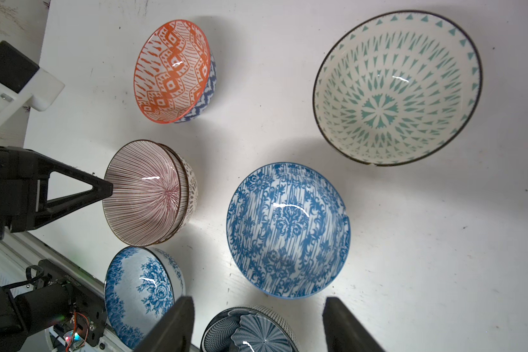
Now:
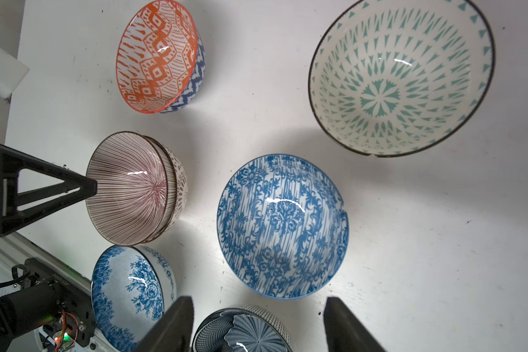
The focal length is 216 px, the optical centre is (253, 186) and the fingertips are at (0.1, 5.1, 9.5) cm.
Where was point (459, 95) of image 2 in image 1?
[452, 109]
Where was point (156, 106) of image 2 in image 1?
[170, 117]
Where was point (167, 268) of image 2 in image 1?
[177, 269]
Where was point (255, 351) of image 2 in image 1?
[261, 351]
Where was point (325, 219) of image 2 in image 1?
[328, 224]
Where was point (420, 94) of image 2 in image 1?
[417, 108]
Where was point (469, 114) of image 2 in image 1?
[460, 128]
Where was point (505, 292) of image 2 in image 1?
[501, 296]
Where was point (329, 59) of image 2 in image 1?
[332, 75]
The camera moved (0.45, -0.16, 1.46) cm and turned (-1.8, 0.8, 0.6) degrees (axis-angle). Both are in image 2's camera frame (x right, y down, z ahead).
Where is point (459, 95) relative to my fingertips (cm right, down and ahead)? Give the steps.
Same point in image 1: (452, 109)
Lens distortion: small, but non-square pixels can throw off triangulation
Estimated depth: about 15.3 cm
Right of the camera: about 14.7 cm
Down from the camera: about -6.1 cm
Offset = (right, down, depth) - fingertips = (14.7, -6.1, 15.3) - (0.1, 5.1, 9.5) = (14.6, -11.2, 5.8) cm
Between the fingers? no
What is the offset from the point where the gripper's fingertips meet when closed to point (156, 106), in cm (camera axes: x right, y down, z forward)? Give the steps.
Same point in image 1: (170, 117)
Lens distortion: small
Without the rotation = (170, 117) rotated by (1.8, -0.8, -0.6) degrees = (165, 110)
Parallax in x = 165 - 156 = 9 px, too small to triangulate
Estimated depth: about 26.3 cm
Right of the camera: about -11.8 cm
Down from the camera: about -9.1 cm
Offset = (right, down, depth) - fingertips = (-11.8, -9.1, 26.3) - (0.1, 5.1, 9.5) = (-11.9, -14.2, 16.8) cm
Between the fingers? no
